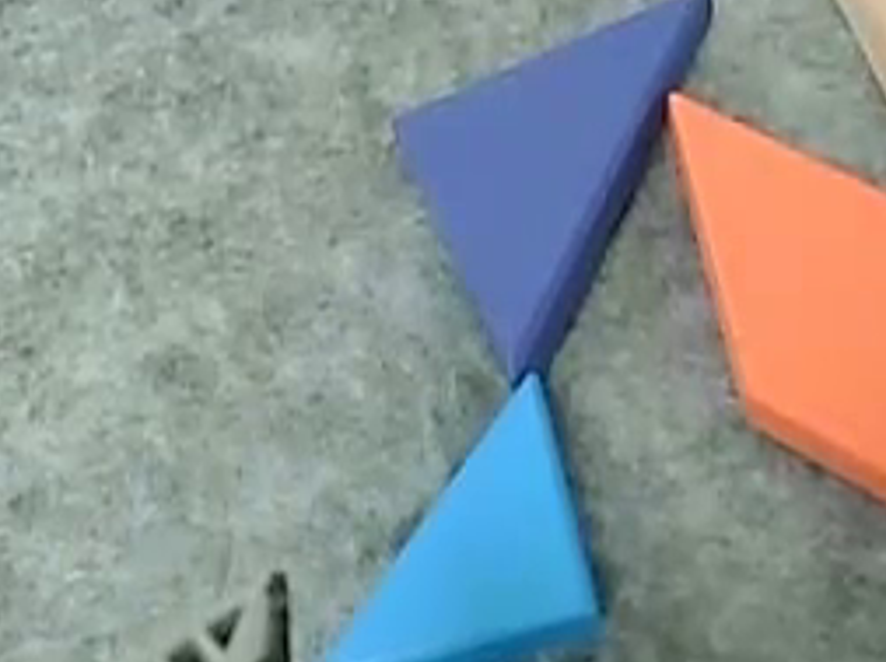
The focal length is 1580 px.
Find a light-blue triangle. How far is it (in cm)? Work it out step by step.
Location: (474, 569)
Opposite edges: (414, 533), (575, 650)
Apparent size = sqrt((575 - 414)^2 + (650 - 533)^2) = 199 px
Physical size ≈ 2.3 cm
Distance = focal length * physical size / apparent size = 1580 * 2.3 / 199 = 18.3 cm
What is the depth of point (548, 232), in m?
0.20
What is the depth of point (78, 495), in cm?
20.5
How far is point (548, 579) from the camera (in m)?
0.18
